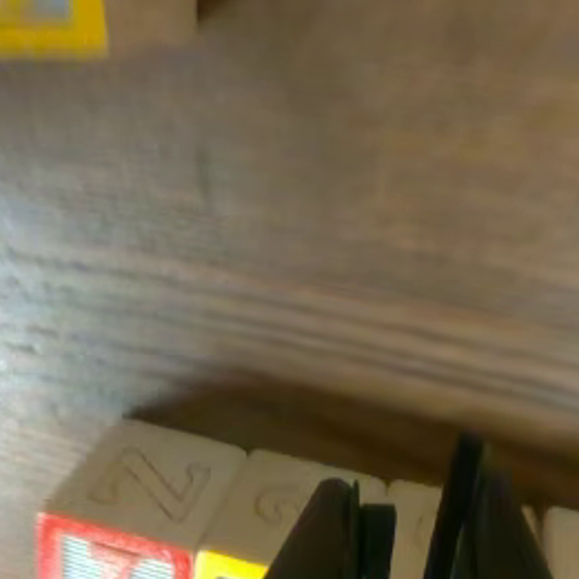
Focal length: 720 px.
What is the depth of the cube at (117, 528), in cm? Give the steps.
Actual span ≈ 2.9 cm
Endpoints: (46, 506), (197, 553)
Span in the image = √((197 - 46)² + (553 - 506)²) = 158 px
Depth = focal length · actual span / span in the image = 720 · 2.9 / 158 = 13.2 cm
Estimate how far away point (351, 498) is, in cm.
8.3
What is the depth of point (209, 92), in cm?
12.2
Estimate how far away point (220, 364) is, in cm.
14.2
